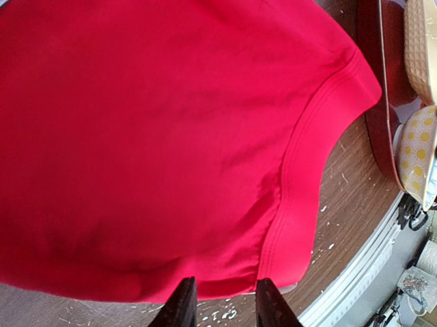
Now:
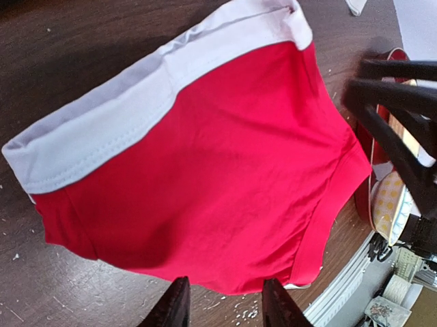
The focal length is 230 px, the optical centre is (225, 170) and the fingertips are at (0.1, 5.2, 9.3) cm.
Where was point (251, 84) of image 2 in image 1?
out of view
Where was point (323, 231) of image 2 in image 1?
[306, 197]
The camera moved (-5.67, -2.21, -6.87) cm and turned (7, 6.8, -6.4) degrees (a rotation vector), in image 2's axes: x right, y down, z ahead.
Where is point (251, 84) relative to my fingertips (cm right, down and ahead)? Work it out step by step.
Match in image 1: out of view, so can't triangulate
Estimated depth ≈ 13.3 cm
Right of the camera ≈ 1.6 cm
Down from the camera ≈ -5.2 cm
From the fingertips = (right, down, depth) - fingertips = (1.6, -5.2, 13.3) - (0.1, 5.2, 9.3) = (1.5, -10.4, 4.0) cm
Would the fingertips close on that exact spot? no
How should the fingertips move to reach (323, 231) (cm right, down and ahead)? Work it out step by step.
Match in image 1: (306, 197)
Lens distortion: too large to triangulate
Estimated depth ≈ 19.1 cm
Right of the camera ≈ 8.9 cm
Down from the camera ≈ 5.6 cm
From the fingertips = (right, down, depth) - fingertips = (8.9, 5.6, 19.1) - (0.1, 5.2, 9.3) = (8.8, 0.4, 9.8) cm
Would the fingertips close on that exact spot? no
